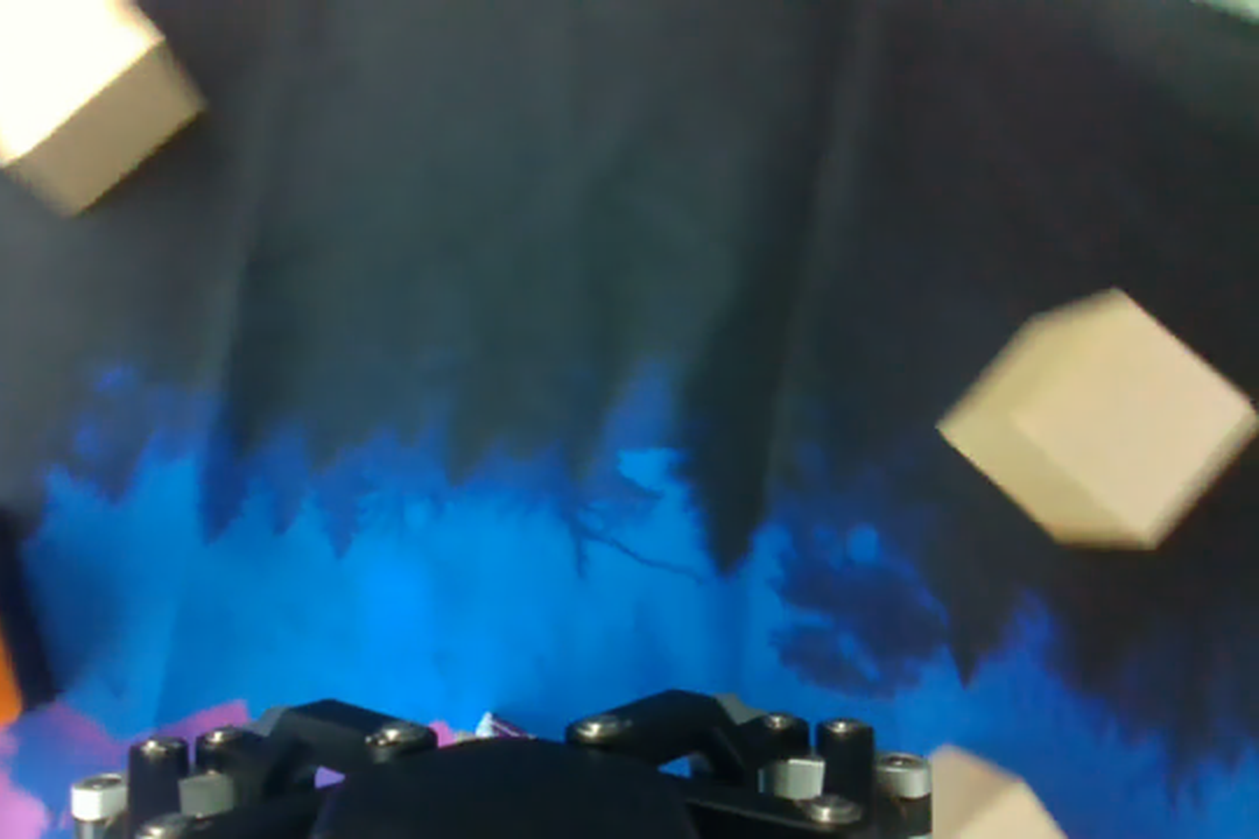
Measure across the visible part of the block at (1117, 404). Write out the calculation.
Actual span ≈ 8.1 cm
Endpoints: (1025, 511), (1175, 338)
Span in the image = √((1175 − 1025)² + (511 − 338)²) = 229 px
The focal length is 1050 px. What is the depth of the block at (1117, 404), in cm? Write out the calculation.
Distance = focal length × actual span ÷ span in the image = 1050 × 8.1 ÷ 229 = 37.1 cm
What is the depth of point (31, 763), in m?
0.390
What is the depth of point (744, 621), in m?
0.400
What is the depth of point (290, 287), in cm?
40.9
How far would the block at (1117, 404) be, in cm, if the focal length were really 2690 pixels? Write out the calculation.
Distance = focal length × actual span ÷ span in the image = 2690 × 8.1 ÷ 229 = 95.1 cm
